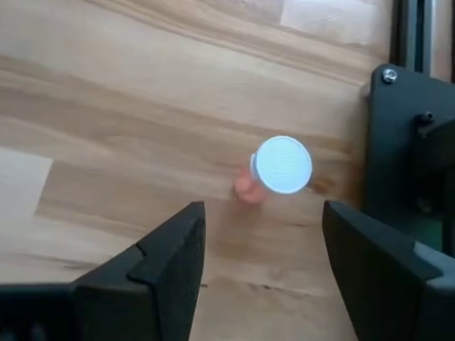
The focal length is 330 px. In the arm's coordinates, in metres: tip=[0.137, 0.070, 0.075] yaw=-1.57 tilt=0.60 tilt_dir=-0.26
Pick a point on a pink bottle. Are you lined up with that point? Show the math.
Pink bottle: at (276, 173)
Where the gripper would land if it went straight down: (228, 221)
Offset right in the image ~ 0.012 m
Offset up in the image ~ 0.020 m
Image right, in the arm's axes = (cos(yaw), sin(yaw)) = (cos(-1.57), sin(-1.57)) = (0.001, -1.000)
Image up, in the arm's axes = (-sin(yaw), cos(yaw)) = (1.000, 0.001)
Move = offset right * image right + offset up * image up = 0.012 * (0.001, -1.000) + 0.020 * (1.000, 0.001) = (0.020, -0.012) m
Target = tip + move = (0.137, 0.070) + (0.020, -0.012) = (0.157, 0.058) m
Distance to move = sqrt(0.020**2 + (-0.012)**2) = 0.023 m
Lined up (within 0.02 m)? 0.023 >= 0.02, so no
